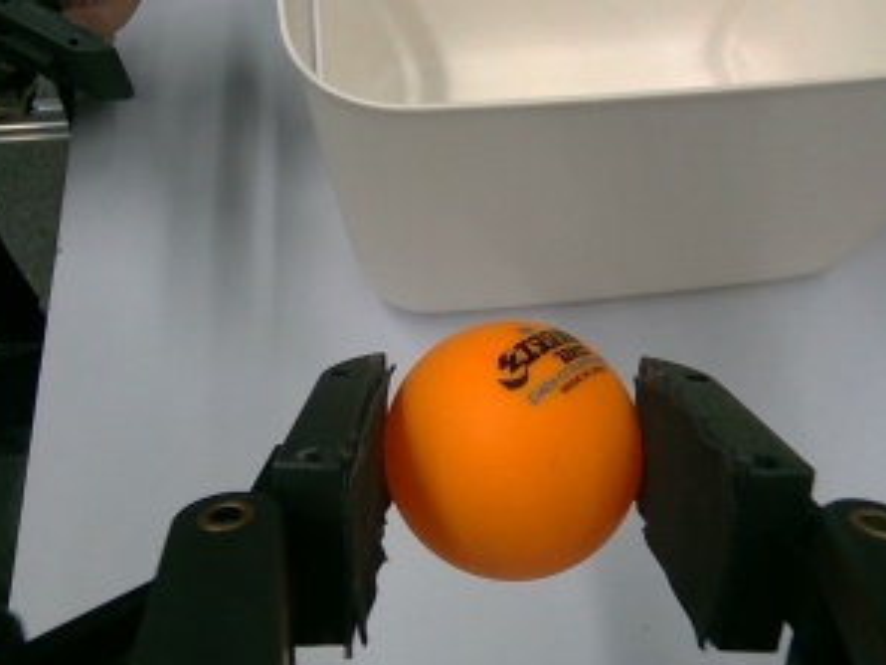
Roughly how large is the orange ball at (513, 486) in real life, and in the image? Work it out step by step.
Actual size ≈ 3.2 cm
Opposite edges: (513, 323), (513, 580)
Size in pixels = 580 - 323 = 257 px
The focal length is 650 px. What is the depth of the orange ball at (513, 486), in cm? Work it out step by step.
Depth = focal length · actual size / size in pixels = 650 · 3.2 / 257 = 8.1 cm
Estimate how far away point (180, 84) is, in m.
0.368
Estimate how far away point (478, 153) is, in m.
0.197
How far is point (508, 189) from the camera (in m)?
0.215
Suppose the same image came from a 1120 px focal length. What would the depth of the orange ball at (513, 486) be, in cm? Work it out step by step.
Depth = focal length · actual size / size in pixels = 1120 · 3.2 / 257 = 13.9 cm
